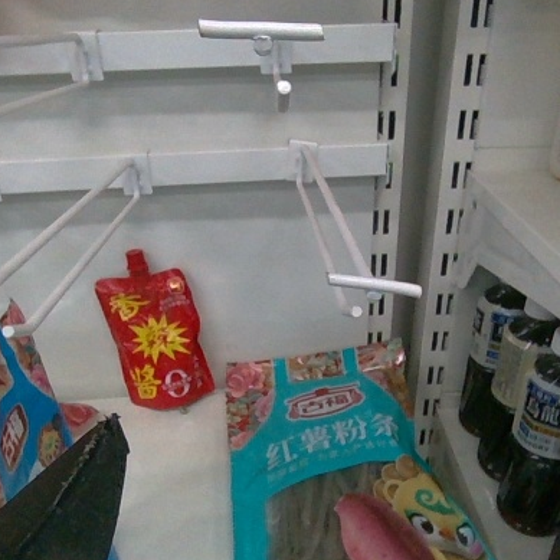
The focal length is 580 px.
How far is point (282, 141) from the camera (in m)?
0.526
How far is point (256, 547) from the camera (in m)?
0.451
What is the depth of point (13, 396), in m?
0.358
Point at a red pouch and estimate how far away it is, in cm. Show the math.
Position in the image: (148, 310)
Edge pixels: (130, 251), (180, 406)
Span in the image = √((180 − 130)² + (406 − 251)²) = 163 px
Real span ≈ 17.5 cm
Distance = focal length × real span / span in the image = 580 × 17.5 / 163 = 62.3 cm
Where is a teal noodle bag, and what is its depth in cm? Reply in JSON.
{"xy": [354, 550], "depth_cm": 41.7}
